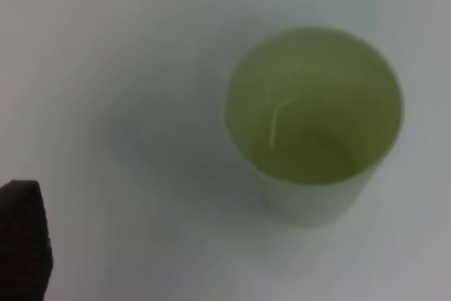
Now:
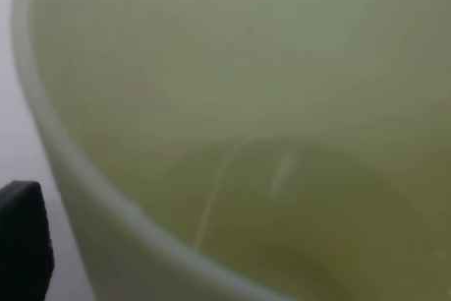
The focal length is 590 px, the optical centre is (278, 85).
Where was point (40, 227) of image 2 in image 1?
on the gripper
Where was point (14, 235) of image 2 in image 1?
on the gripper
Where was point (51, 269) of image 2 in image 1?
on the gripper
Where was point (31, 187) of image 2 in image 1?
on the gripper
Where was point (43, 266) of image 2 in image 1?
on the gripper
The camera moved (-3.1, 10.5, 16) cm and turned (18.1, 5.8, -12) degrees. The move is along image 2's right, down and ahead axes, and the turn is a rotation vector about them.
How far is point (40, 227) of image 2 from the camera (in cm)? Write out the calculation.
In image 1: it moves with the camera, so can't triangulate
Depth ≈ 11.7 cm
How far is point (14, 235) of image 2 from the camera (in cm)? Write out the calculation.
In image 1: it moves with the camera, so can't triangulate
Depth ≈ 10.4 cm
